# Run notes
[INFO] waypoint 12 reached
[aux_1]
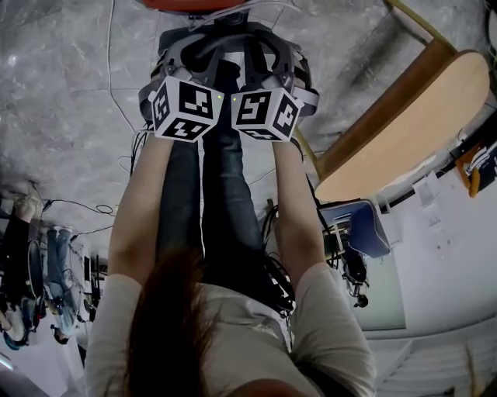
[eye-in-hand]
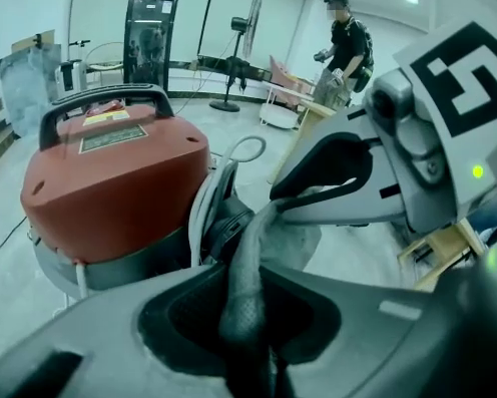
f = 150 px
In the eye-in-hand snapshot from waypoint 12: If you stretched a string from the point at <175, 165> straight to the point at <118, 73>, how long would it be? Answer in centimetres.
230.6
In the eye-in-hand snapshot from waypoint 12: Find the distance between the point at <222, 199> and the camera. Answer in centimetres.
13.8
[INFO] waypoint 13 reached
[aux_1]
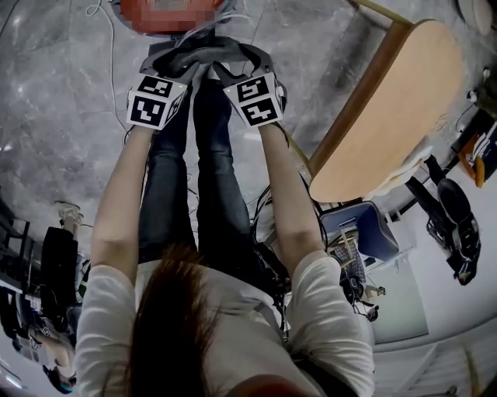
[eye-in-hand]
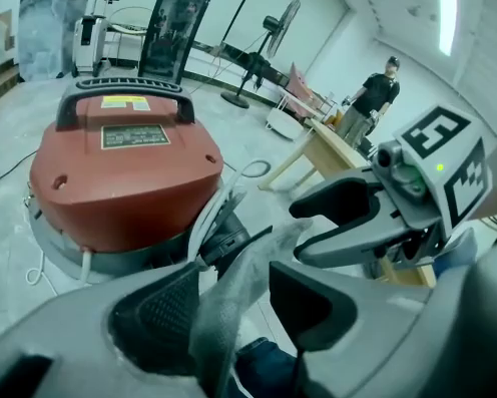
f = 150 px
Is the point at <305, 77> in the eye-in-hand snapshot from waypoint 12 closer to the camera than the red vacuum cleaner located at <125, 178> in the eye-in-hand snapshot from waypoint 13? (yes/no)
no
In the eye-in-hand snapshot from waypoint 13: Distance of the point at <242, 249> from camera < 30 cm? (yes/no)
yes
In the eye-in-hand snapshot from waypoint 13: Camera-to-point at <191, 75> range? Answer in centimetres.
161.8
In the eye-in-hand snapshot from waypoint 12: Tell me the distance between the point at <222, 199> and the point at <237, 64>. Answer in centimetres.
271.0
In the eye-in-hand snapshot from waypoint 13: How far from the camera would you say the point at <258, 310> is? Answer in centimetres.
50.4
